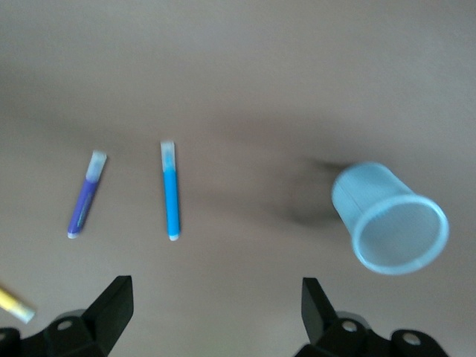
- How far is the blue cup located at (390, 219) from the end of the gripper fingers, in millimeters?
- Looks like 272 millimeters.
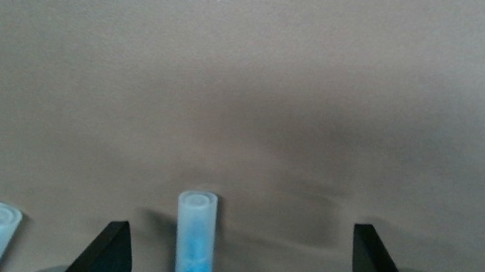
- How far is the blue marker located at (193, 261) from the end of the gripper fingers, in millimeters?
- Looks like 24 millimeters.
